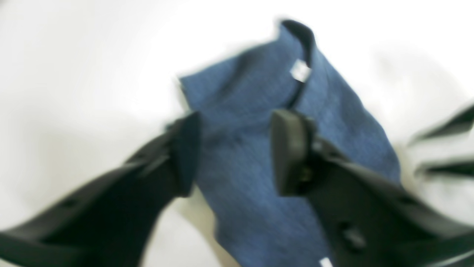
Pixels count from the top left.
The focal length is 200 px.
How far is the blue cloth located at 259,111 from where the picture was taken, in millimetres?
It's 202 millimetres away.
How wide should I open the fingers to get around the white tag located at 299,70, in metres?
Just about 0.019 metres.
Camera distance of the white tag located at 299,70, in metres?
Close to 0.208 metres.
